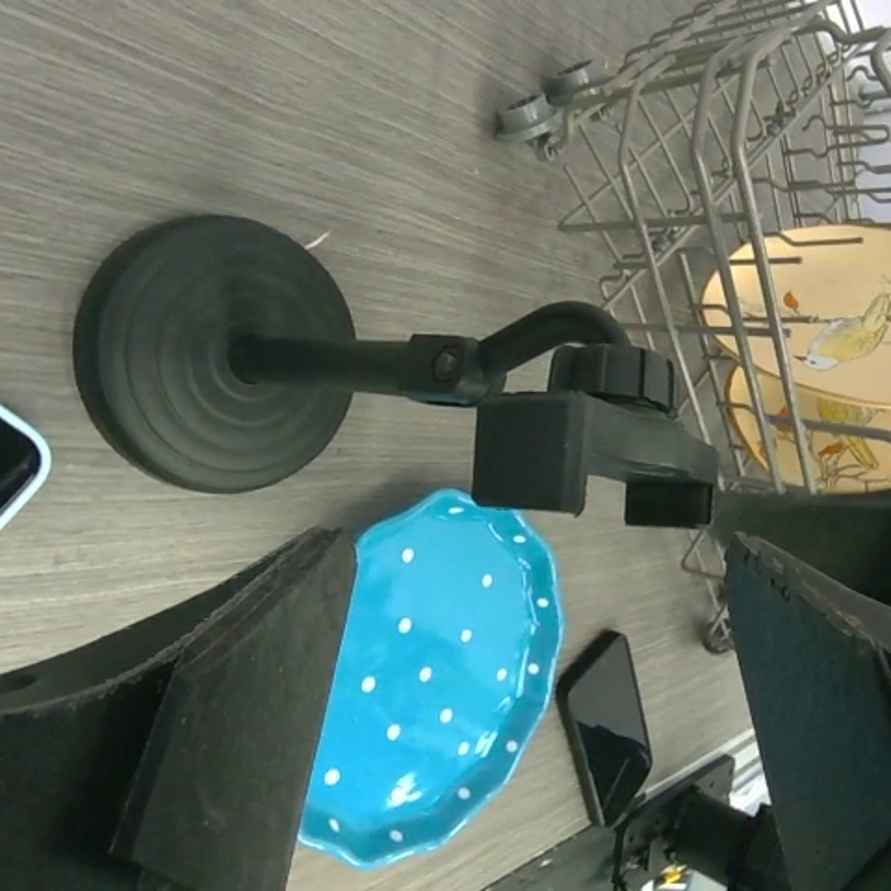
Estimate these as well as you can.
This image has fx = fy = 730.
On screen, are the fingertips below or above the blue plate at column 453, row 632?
above

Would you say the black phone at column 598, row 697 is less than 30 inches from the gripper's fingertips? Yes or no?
yes

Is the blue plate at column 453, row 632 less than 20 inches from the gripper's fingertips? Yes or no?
yes

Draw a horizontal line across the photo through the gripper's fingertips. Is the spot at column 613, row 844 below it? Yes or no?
yes

